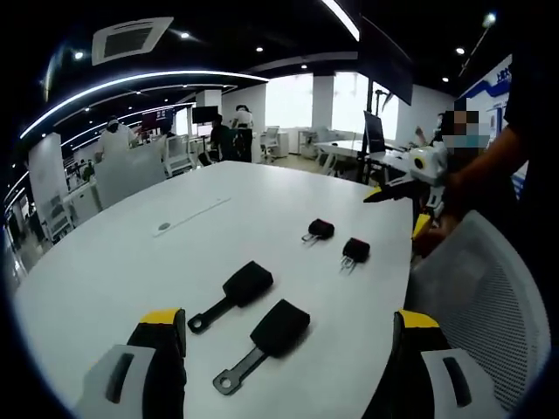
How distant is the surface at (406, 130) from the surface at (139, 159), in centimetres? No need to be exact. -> They're about 432 cm apart.
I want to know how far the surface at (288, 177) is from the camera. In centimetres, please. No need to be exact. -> It's roughly 82 cm from the lens.
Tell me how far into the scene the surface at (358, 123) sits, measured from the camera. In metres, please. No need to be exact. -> That's 3.65 m.
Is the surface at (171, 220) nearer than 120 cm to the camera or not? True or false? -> true
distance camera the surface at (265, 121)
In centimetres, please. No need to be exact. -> Approximately 498 cm.
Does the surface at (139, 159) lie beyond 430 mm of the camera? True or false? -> true
